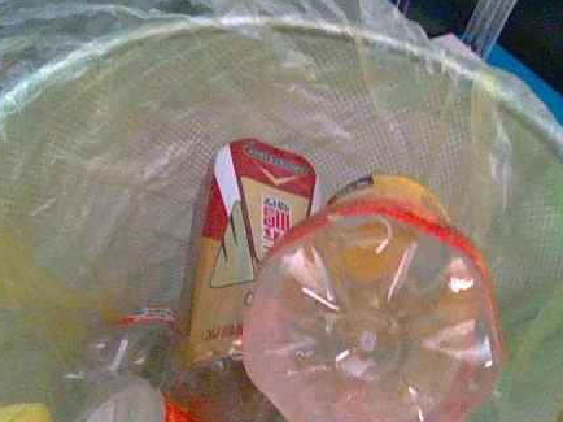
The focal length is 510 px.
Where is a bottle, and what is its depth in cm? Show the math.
Location: (374, 344)
Endpoints: (282, 410), (470, 245)
Size in the image = sqrt((470 - 282)^2 + (410 - 245)^2) = 250 px
True size: about 6.0 cm
Depth = focal length * true size / size in the image = 510 * 6.0 / 250 = 12.2 cm
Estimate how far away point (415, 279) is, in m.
0.117
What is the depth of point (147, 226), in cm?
28.2
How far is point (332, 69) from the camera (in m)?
0.260
